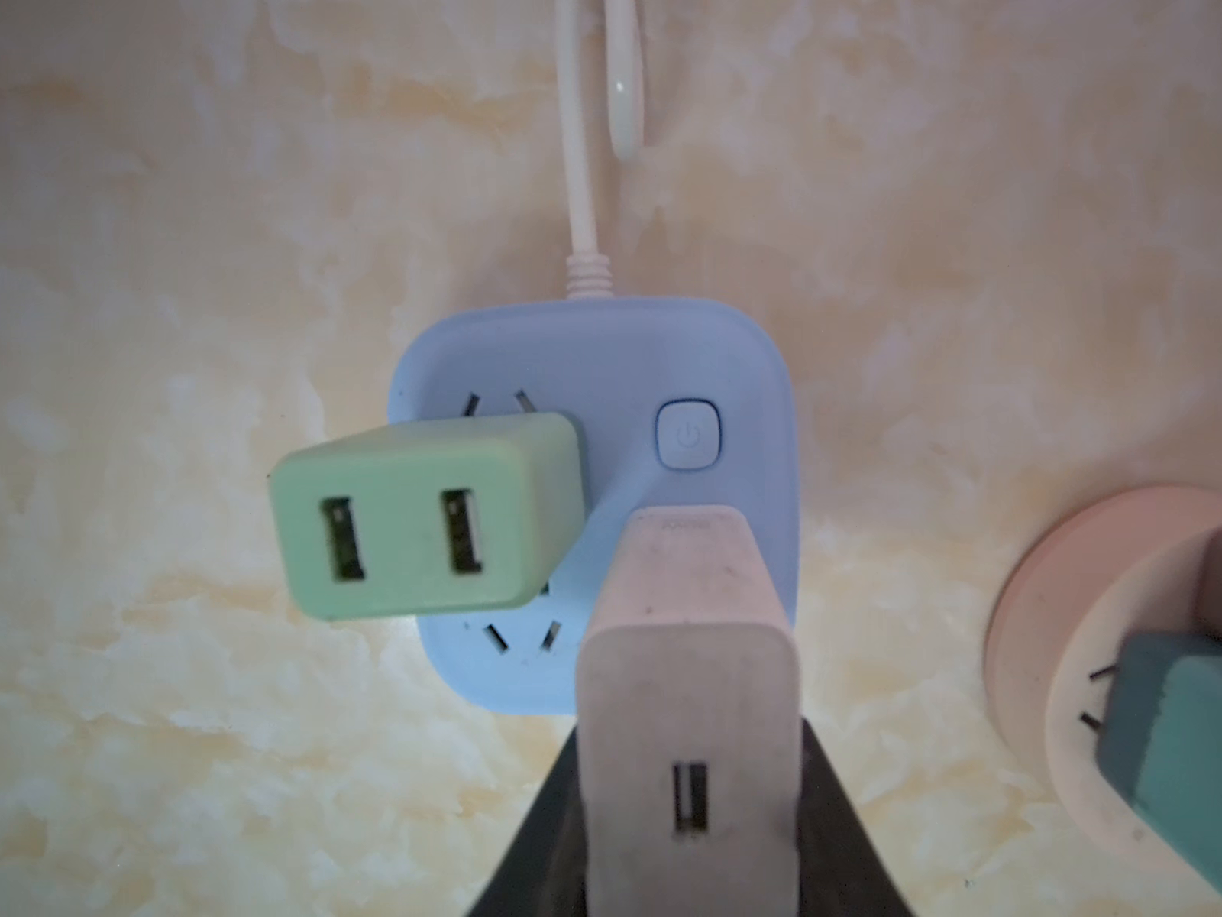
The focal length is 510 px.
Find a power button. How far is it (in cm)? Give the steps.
Location: (688, 434)
Endpoints: (656, 435), (721, 435)
Apparent span = 721 - 656 = 65 px
True span ~ 1.5 cm
Distance = focal length * true span / apparent span = 510 * 1.5 / 65 = 11.8 cm
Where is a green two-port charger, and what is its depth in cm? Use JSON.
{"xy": [418, 524], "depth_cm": 7.9}
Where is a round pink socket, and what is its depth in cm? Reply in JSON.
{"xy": [1060, 635], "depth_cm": 13.6}
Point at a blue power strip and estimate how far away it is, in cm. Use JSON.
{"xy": [743, 358], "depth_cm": 11.7}
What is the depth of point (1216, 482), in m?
0.156
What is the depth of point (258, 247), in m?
0.141
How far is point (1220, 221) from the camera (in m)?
0.142
